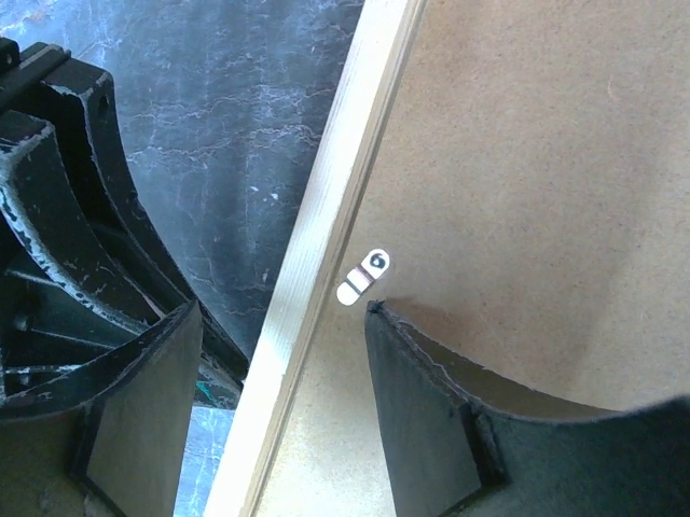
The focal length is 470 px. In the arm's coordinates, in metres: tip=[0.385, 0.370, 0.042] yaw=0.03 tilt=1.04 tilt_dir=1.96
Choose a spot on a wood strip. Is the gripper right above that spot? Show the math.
Wood strip: pixel (285, 360)
Spot straight below the gripper: (297, 311)
Error right in the picture: about -0.006 m
Error up in the picture: about -0.017 m
Picture right, in the arm's axes = (cos(yaw), sin(yaw)) = (cos(0.03), sin(0.03)) = (1.000, 0.030)
Picture up, in the arm's axes = (-sin(yaw), cos(yaw)) = (-0.030, 1.000)
Move = error right * picture right + error up * picture up = -0.006 * (1.000, 0.030) + (-0.017) * (-0.030, 1.000) = (-0.005, -0.017) m
New position = tip + move = (0.385, 0.370) + (-0.005, -0.017) = (0.380, 0.353) m
Distance to move = sqrt((-0.005)^2 + (-0.017)^2) = 0.018 m
Lined up (within 0.02 m)? 0.018 < 0.02, so yes
